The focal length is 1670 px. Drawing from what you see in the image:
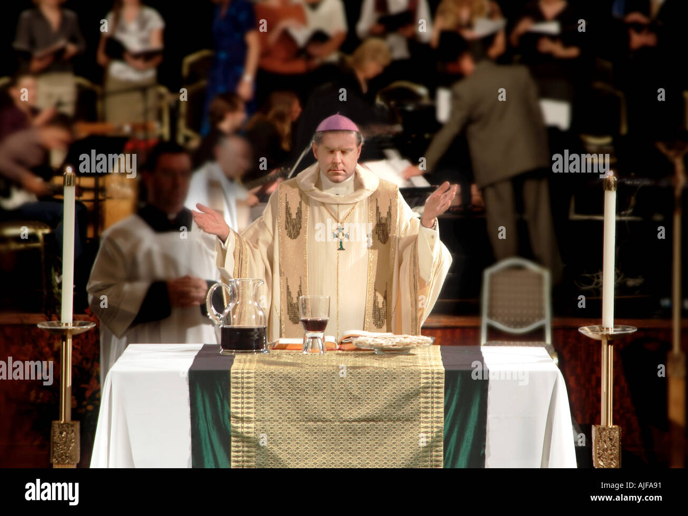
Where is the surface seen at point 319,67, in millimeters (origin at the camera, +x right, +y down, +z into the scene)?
(-153, -1177, 10312)

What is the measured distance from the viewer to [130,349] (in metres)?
6.10

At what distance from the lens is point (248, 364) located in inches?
216

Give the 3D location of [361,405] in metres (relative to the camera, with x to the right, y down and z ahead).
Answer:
(0.06, 0.48, 5.42)

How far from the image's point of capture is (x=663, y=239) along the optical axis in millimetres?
10227

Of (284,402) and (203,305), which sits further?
(203,305)

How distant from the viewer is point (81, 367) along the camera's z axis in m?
10.1

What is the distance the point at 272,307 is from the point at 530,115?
2.70m

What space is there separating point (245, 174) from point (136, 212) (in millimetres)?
710

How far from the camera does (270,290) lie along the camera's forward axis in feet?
27.5

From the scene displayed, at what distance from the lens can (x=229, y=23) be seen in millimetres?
10234

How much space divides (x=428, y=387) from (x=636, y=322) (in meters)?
5.05

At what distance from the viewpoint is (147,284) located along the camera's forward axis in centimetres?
1030

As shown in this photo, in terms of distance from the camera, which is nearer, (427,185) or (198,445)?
(198,445)

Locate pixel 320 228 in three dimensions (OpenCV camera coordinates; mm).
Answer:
(-120, -155, 8633)

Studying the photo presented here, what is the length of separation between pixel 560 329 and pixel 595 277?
387 millimetres

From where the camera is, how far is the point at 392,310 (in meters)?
8.54

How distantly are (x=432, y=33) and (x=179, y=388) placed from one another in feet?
17.5

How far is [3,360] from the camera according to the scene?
10.1 m

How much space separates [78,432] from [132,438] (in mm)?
207
